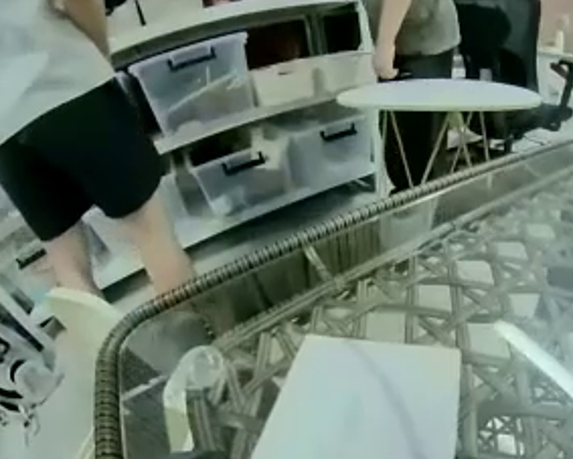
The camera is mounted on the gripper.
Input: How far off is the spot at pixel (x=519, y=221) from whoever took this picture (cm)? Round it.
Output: 23
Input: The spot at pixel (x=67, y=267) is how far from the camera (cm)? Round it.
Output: 76
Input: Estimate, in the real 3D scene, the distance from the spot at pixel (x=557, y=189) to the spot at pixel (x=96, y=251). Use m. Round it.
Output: 1.69
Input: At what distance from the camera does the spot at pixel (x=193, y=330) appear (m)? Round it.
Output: 0.22
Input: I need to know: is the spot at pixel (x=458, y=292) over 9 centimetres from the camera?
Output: yes
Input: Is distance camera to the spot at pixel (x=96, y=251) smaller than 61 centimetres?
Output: no
